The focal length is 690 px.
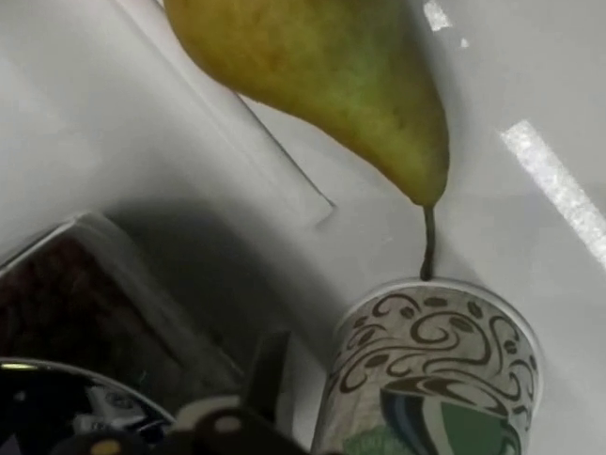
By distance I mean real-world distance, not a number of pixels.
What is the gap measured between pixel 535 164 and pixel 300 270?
98 mm

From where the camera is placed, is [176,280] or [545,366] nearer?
[545,366]

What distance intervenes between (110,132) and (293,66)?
0.112 metres

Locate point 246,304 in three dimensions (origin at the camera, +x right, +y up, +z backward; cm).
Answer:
(-2.3, -3.2, -28.8)

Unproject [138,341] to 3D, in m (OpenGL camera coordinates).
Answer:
(-0.049, -0.034, -0.208)

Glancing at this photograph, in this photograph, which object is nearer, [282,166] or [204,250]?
[282,166]

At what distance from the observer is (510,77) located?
0.224 metres

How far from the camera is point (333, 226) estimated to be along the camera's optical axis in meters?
0.263

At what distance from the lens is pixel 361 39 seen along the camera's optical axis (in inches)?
7.41

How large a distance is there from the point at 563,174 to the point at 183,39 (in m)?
0.130

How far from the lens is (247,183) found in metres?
0.265

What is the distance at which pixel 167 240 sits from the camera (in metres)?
0.285

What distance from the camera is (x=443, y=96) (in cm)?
23.2

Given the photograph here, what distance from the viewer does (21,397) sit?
0.538ft

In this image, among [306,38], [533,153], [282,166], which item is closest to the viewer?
[306,38]

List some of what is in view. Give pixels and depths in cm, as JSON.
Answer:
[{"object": "pear", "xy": [306, 49], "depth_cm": 18.3}, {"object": "jar", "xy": [54, 332], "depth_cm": 19.5}, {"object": "upside-down cup", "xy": [439, 369], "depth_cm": 21.7}]

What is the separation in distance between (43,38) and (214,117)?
0.069 metres

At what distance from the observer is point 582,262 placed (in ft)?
0.789
